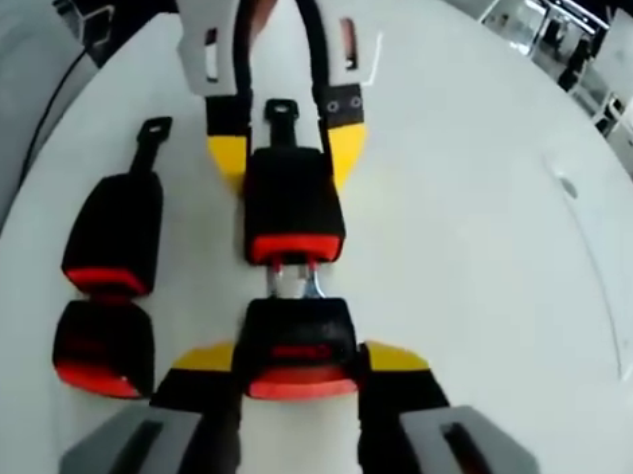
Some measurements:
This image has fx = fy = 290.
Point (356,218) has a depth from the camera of 17.7 centimetres.
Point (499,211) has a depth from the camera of 20.4 centimetres.
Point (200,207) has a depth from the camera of 16.5 centimetres.
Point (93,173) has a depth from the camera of 16.5 centimetres.
